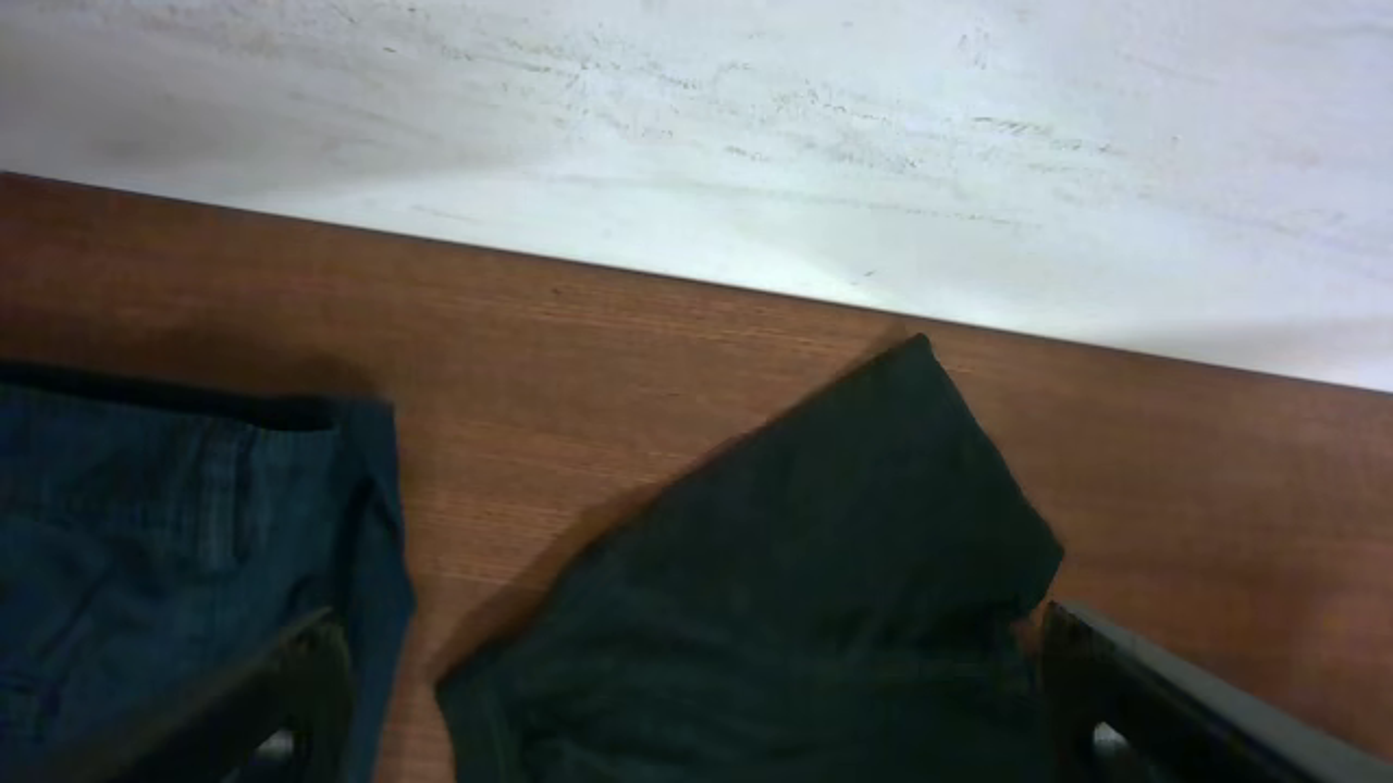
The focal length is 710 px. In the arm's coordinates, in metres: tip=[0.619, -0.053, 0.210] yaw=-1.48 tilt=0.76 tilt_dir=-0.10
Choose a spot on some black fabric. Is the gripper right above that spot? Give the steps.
Black fabric: at (767, 640)
Spot straight below the gripper: (605, 613)
Offset right in the image: about 0.069 m
Offset up in the image: about -0.011 m
Image right, in the arm's axes = (cos(yaw), sin(yaw)) = (cos(-1.48), sin(-1.48)) = (0.091, -0.996)
Image up, in the arm's axes = (-sin(yaw), cos(yaw)) = (0.996, 0.091)
Move = offset right * image right + offset up * image up = 0.069 * (0.091, -0.996) + (-0.011) * (0.996, 0.091) = (-0.005, -0.070) m
New position = tip + move = (0.619, -0.053) + (-0.005, -0.070) = (0.614, -0.123) m
Length of the move = sqrt((-0.005)^2 + (-0.070)^2) = 0.070 m
Lined up (within 0.02 m)? 0.070 >= 0.02, so no
